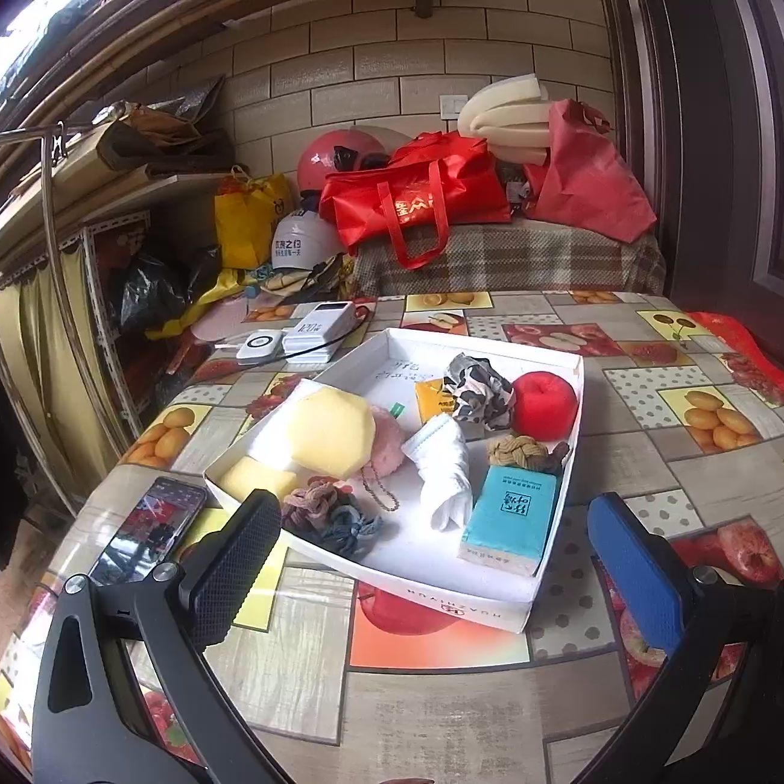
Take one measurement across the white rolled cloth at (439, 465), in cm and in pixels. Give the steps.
Actual span ≈ 8.6 cm
Endpoints: (426, 421), (458, 529)
Apparent span = √((458 − 426)² + (529 − 421)²) = 113 px
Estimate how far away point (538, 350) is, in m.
0.406
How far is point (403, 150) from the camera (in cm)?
74.1
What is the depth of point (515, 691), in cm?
15.2
